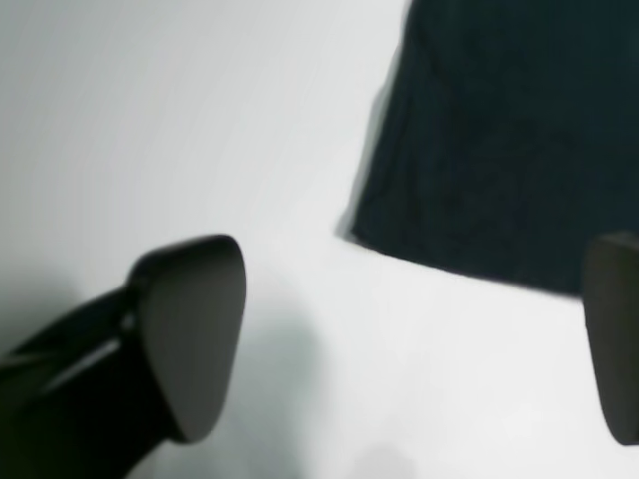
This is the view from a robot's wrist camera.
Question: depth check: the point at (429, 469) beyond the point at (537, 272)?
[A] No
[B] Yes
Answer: A

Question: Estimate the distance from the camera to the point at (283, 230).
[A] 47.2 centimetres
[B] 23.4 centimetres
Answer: B

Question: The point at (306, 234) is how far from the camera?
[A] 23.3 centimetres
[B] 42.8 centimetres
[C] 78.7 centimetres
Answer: A

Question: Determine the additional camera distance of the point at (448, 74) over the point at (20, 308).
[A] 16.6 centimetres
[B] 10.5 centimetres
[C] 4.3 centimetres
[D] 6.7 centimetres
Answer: D

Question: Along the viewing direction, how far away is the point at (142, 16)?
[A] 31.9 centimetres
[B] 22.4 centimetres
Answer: A

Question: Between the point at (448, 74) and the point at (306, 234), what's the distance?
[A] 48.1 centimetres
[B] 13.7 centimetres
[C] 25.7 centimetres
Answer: B

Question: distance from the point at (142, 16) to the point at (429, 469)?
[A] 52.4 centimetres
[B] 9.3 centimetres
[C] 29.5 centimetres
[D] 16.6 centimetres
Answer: C

